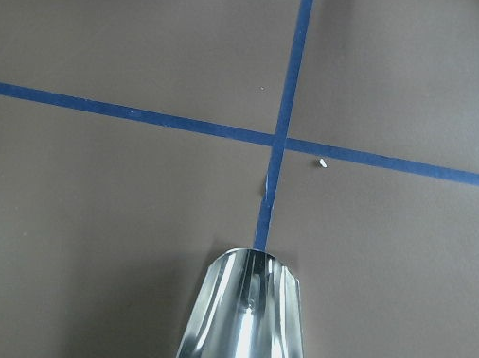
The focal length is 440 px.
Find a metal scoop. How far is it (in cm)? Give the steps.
Pixel: (245, 313)
Edge pixels: (195, 303), (299, 303)
Span in pixels = 299 − 195 = 104 px
Physical span ≈ 8.1 cm
Depth = focal length × physical span ÷ span in pixels = 440 × 8.1 ÷ 104 = 34.3 cm
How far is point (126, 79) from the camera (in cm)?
35.8
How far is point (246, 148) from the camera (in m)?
0.357
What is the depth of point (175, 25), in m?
0.363
